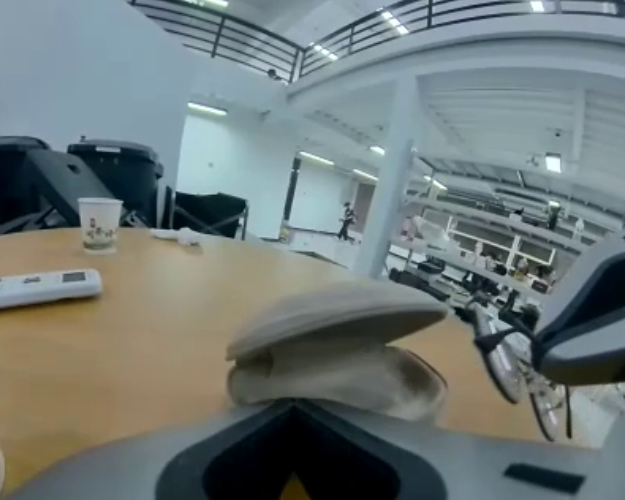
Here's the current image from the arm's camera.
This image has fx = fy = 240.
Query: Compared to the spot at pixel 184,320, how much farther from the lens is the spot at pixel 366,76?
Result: roughly 2.23 metres
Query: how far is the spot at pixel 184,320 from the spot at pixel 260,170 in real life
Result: roughly 5.15 metres
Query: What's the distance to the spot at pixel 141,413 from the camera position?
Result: roughly 0.10 metres
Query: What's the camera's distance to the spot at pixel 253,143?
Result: roughly 4.71 metres
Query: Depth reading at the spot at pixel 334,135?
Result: roughly 4.68 metres
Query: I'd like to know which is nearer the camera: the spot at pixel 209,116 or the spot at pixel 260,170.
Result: the spot at pixel 209,116
